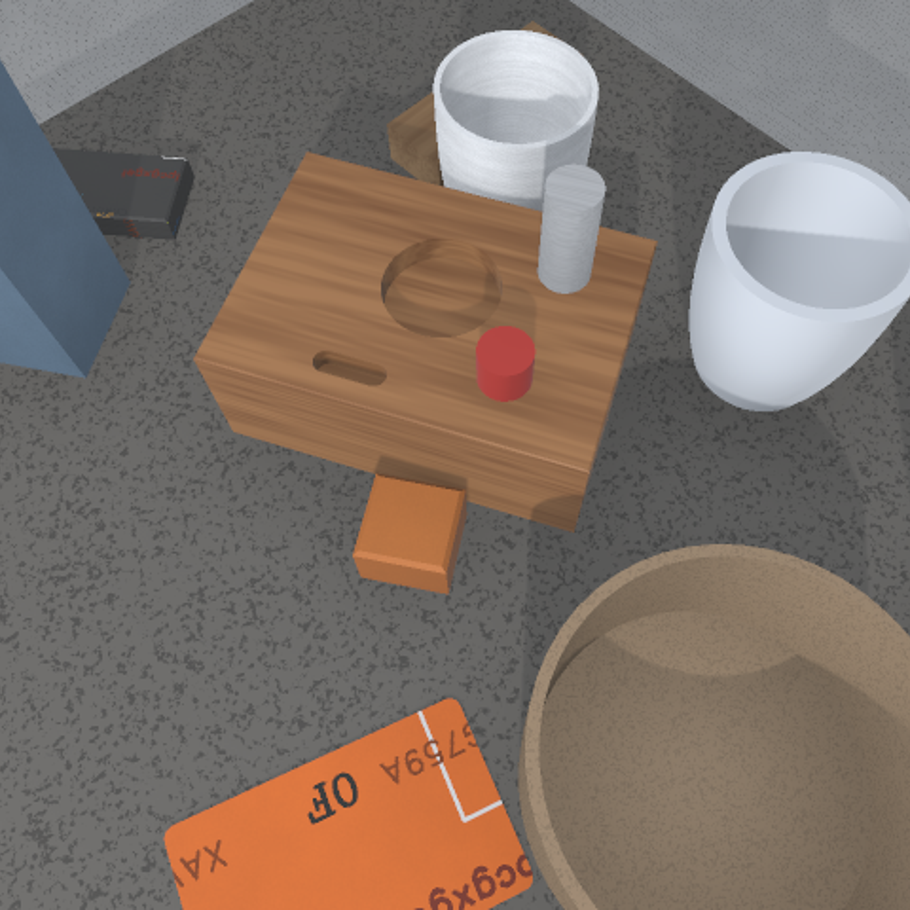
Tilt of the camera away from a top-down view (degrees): 26°
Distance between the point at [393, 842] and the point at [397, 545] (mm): 80 mm
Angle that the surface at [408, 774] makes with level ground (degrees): 0°
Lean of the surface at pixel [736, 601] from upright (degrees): 0°
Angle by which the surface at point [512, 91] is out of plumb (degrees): 2°
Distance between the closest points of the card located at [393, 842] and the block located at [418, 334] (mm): 60 mm
